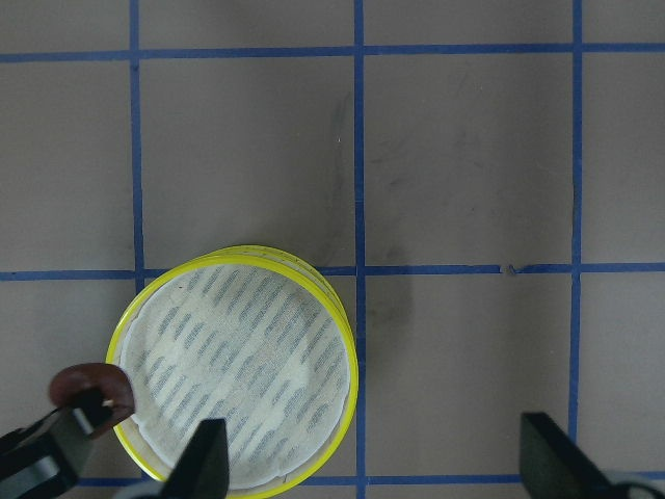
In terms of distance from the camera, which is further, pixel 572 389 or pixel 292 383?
pixel 572 389

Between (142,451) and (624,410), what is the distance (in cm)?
51.1

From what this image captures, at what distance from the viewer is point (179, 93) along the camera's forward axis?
52.2 cm

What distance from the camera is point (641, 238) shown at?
0.529m

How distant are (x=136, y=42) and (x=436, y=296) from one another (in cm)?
43.0

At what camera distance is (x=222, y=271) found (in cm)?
44.8

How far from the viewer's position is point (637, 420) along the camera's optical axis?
540 mm

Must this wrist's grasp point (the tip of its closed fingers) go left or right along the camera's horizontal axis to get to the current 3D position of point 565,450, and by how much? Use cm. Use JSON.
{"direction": "right", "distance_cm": 4.7}

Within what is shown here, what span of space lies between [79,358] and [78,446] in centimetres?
32.3

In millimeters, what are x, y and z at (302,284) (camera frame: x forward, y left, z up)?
(403, 30, -32)

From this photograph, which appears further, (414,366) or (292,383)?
(414,366)

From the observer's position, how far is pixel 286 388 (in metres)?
0.451

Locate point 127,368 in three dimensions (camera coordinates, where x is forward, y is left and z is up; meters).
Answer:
(0.441, 0.194, -0.112)

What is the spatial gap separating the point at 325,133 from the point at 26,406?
0.457m

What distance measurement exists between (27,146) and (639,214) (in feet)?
2.224

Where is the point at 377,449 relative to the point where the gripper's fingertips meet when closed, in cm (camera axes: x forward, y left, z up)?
(38.4, -3.3, -17.0)

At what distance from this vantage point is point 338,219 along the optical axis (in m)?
0.530

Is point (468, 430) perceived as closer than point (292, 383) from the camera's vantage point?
No

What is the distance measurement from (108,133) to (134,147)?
0.104 feet

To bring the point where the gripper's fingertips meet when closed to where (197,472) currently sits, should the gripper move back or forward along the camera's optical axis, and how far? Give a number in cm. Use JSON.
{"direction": "back", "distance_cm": 4.5}

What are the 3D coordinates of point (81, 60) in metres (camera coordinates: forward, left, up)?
(0.520, 0.280, 0.202)

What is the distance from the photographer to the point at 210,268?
0.448 metres

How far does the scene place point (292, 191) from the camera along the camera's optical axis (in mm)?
528

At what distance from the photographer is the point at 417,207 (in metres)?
0.529

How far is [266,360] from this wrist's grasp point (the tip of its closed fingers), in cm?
30.4
